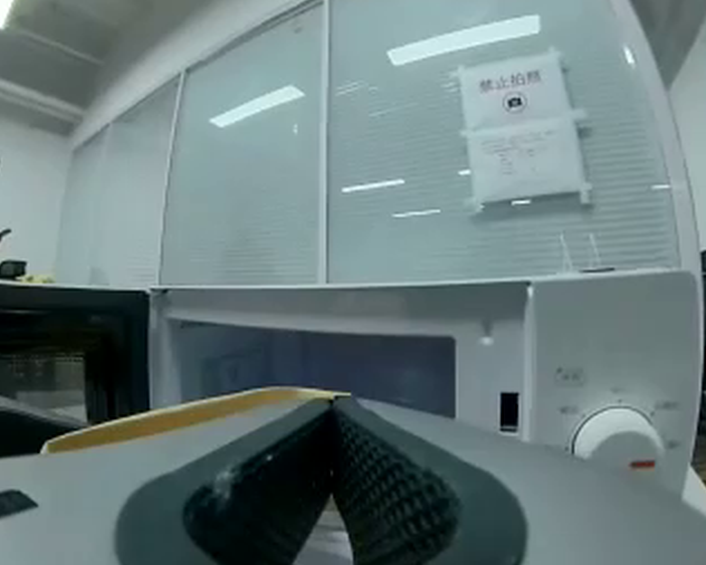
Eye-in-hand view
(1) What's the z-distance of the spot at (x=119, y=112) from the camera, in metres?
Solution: It's about 2.094 m away.
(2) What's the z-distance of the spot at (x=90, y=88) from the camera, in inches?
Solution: It's 100.4 in away.
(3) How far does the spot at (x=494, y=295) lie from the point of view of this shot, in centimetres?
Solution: Depth: 17.8 cm.
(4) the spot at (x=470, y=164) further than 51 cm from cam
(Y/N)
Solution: Y
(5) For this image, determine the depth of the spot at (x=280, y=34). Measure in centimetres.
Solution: The spot at (x=280, y=34) sits about 133.3 cm away.
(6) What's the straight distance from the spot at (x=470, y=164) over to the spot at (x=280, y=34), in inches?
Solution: 45.5 in or so.
